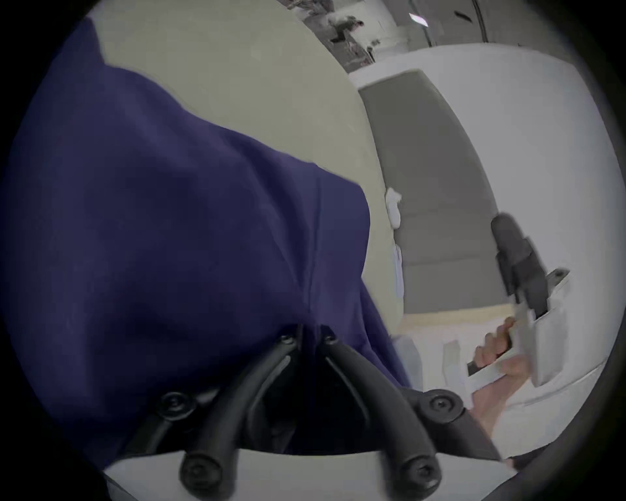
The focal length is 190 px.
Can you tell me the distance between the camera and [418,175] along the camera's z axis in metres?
0.526

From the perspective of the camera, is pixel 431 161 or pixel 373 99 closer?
pixel 431 161

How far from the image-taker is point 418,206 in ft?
1.728

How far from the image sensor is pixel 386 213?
1.746 feet

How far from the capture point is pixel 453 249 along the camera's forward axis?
0.455 m

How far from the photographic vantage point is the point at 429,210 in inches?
19.90

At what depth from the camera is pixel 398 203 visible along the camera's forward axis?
565 millimetres

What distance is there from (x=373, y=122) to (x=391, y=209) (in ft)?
1.407

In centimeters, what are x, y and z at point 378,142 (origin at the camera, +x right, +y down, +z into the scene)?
(25.4, -42.5, 61.9)

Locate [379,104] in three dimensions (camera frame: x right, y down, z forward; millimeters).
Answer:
(291, -649, 619)

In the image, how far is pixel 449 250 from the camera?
0.462 m

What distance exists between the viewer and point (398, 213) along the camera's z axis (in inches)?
21.28

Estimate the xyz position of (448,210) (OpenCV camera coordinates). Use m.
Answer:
(0.417, -0.127, 0.468)

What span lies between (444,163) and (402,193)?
18.9 centimetres

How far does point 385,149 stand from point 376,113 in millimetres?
213

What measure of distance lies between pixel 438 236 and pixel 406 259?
0.419ft

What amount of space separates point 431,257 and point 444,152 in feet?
1.199

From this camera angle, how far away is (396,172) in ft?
1.884

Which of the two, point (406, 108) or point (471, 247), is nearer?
point (471, 247)

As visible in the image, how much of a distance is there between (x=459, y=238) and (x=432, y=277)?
0.476ft
